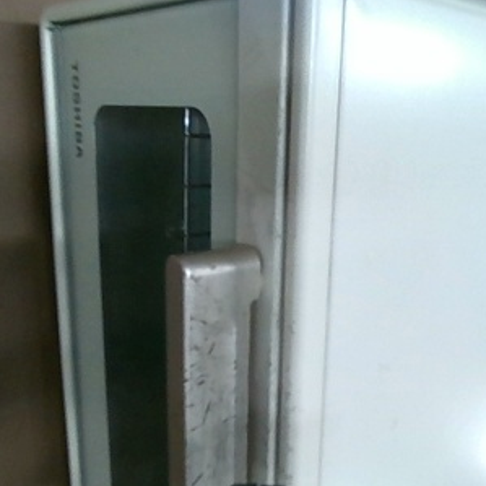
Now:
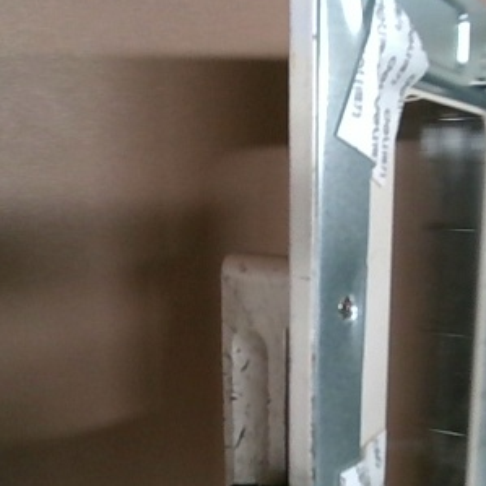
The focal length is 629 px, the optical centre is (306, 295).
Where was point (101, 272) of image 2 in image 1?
out of view
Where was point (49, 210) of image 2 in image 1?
out of view
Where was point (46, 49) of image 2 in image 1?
out of view
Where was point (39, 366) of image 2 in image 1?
out of view
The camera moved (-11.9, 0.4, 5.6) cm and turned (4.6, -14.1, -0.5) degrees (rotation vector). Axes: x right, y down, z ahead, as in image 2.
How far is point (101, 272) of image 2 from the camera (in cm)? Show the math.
Same point in image 1: out of view, so can't triangulate
Depth ≈ 22.4 cm
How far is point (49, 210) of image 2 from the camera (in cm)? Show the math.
Same point in image 1: out of view, so can't triangulate
Depth ≈ 21.2 cm
